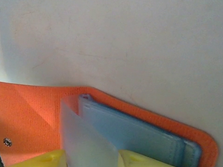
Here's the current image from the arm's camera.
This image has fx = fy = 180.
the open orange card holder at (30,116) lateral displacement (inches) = 1.7 left
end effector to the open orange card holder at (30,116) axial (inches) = 1.6
